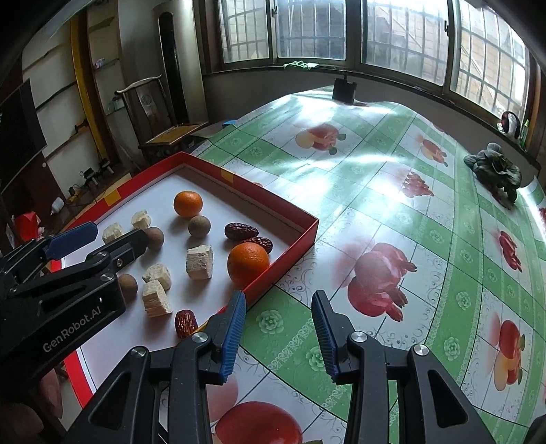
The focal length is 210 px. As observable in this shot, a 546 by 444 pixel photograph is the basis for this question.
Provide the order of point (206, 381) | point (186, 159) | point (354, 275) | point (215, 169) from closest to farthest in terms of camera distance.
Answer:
point (206, 381)
point (354, 275)
point (215, 169)
point (186, 159)

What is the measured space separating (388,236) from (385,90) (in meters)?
1.238

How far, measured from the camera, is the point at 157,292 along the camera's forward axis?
135mm

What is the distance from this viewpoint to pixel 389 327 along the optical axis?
0.141m

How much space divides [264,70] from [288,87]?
0.250 m

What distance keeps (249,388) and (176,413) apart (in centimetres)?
10.5

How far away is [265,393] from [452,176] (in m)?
0.486

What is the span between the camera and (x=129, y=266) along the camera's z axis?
0.184 m

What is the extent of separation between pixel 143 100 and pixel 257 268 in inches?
70.27

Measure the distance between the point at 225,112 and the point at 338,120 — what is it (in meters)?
1.722

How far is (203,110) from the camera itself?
1728 millimetres

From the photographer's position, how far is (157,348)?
128 millimetres

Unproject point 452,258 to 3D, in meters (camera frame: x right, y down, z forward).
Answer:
(0.213, 0.036, 0.182)

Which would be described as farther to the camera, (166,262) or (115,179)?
(115,179)

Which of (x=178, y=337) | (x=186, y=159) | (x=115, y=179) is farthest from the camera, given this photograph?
(x=115, y=179)

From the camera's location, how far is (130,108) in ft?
3.843

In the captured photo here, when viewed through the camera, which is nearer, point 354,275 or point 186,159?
point 354,275

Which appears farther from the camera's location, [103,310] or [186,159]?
[186,159]

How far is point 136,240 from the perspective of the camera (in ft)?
0.402

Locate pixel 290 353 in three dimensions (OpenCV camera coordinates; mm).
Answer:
(13, 97, 134)

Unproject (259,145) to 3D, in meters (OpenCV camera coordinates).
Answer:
(-0.023, -0.135, 0.356)

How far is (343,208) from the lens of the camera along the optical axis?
24.9cm

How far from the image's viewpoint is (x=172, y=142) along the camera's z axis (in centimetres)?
123.5
